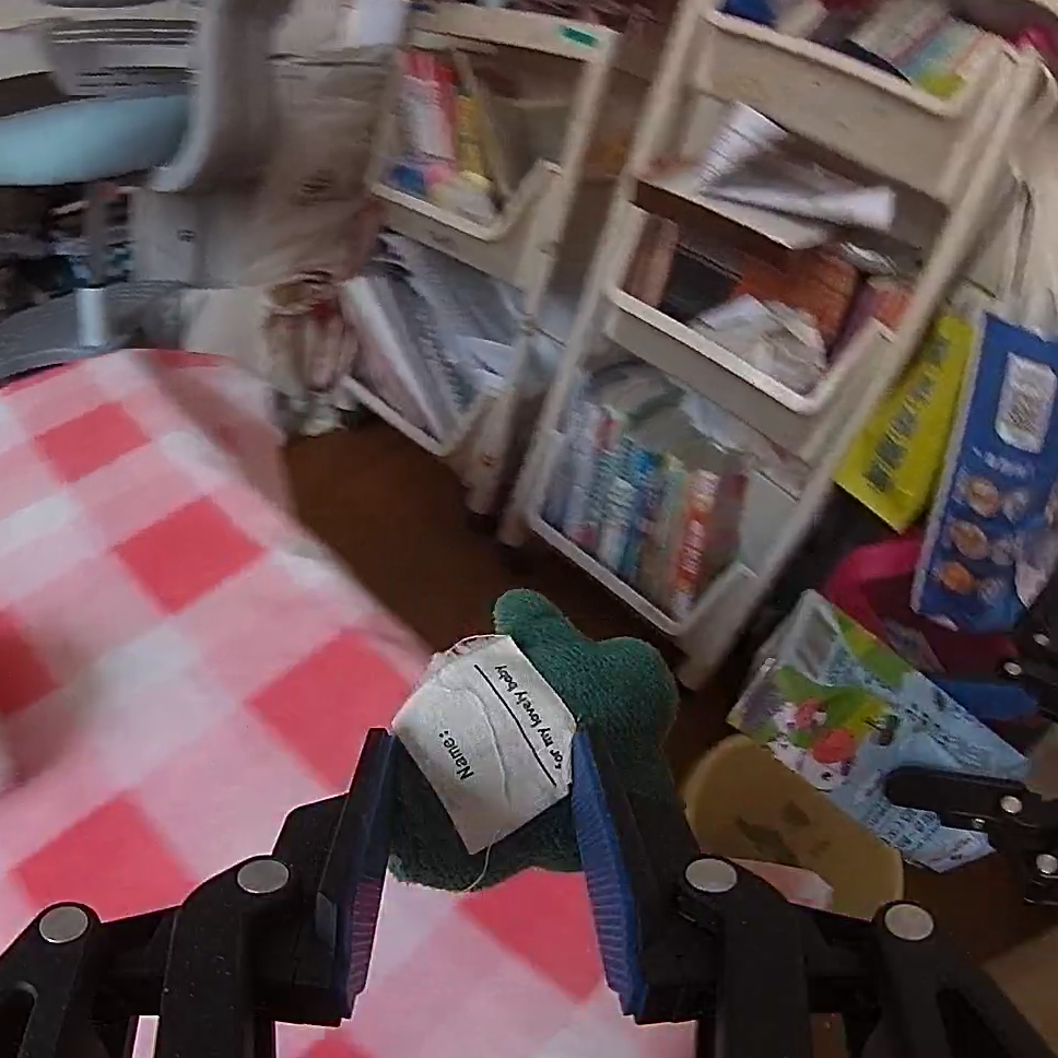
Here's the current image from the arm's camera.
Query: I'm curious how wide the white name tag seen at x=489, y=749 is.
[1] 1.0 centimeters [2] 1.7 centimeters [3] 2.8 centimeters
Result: 3
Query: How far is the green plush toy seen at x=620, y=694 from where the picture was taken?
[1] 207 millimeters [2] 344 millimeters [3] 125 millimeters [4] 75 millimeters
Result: 3
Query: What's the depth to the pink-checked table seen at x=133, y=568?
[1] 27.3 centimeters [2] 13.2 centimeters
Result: 1
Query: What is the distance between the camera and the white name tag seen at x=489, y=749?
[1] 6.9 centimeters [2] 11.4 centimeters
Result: 2
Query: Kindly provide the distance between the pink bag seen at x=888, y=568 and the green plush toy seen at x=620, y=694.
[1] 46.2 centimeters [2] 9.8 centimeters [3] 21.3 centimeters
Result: 1
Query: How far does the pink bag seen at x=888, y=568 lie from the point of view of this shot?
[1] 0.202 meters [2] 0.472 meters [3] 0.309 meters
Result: 2
